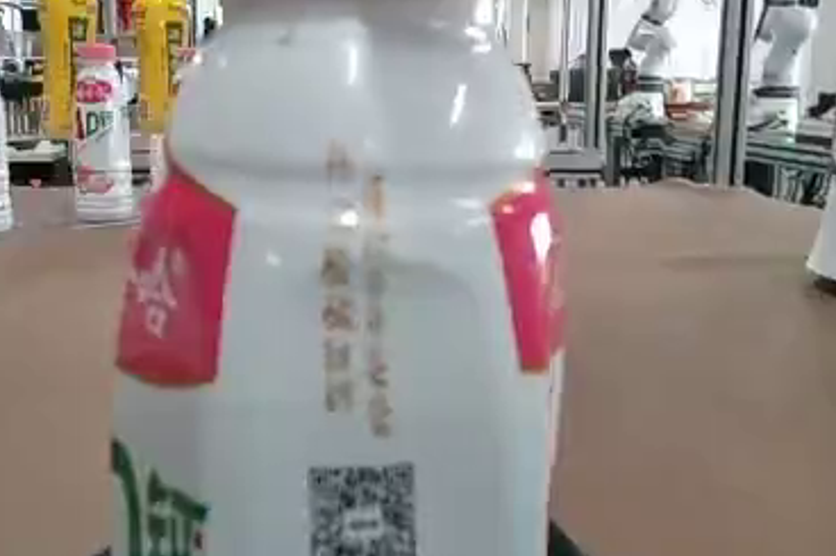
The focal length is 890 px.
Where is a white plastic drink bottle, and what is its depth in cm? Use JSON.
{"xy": [341, 341], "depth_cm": 9.5}
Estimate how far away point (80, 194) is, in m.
0.996
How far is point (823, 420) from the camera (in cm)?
44.3
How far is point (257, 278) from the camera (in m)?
0.094
